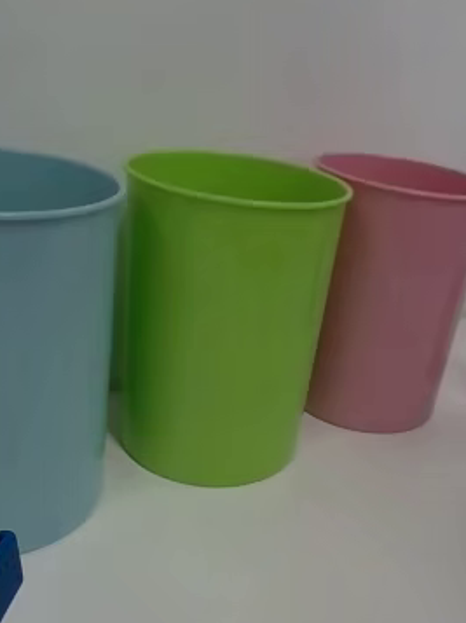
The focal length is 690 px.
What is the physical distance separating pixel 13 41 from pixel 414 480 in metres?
0.436

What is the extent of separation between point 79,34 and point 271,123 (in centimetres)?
18.8

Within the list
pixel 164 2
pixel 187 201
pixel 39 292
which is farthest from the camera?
pixel 164 2

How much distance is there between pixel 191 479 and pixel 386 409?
194 mm

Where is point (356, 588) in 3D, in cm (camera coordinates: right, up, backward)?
(7.7, -17.3, -41.2)

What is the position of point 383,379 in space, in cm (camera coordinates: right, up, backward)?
(12.8, -5.8, -57.6)

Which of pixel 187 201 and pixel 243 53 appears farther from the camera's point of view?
pixel 243 53

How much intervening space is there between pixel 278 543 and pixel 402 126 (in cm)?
45.8

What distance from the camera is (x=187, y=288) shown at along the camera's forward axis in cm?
44.7

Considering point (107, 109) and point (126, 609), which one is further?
point (107, 109)

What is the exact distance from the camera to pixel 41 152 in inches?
19.29

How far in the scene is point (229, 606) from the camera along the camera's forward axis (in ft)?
1.264

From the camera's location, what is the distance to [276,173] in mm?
563

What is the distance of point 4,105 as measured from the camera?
49.6 centimetres

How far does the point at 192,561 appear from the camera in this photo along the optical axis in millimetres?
417

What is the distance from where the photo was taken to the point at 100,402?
1.410 ft

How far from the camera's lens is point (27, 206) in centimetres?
48.5

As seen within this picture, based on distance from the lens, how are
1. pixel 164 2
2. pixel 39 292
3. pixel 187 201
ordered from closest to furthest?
1. pixel 39 292
2. pixel 187 201
3. pixel 164 2

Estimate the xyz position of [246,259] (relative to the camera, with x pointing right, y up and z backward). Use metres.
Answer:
(0.009, 0.032, -0.434)

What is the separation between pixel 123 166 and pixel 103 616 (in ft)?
1.136

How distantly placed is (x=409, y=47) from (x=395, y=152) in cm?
10.1

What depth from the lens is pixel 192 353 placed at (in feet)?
1.508

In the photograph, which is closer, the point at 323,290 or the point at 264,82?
the point at 323,290
